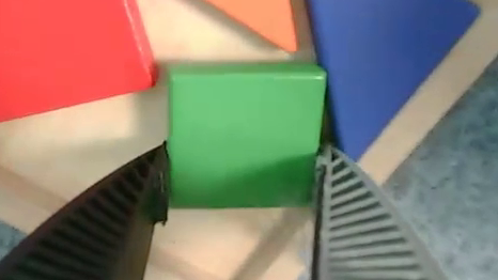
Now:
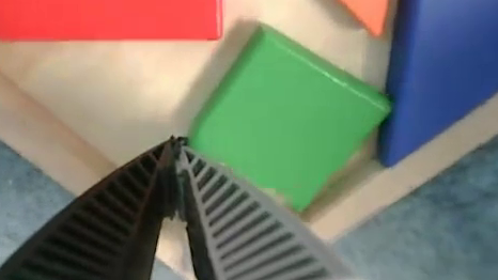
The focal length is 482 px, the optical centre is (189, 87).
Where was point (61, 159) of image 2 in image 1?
hidden
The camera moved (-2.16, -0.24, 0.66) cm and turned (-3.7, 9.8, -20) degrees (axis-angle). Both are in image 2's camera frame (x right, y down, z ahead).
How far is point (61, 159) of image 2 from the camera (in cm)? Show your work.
Match in image 1: hidden, so can't triangulate
Depth by eye ≈ 12.7 cm
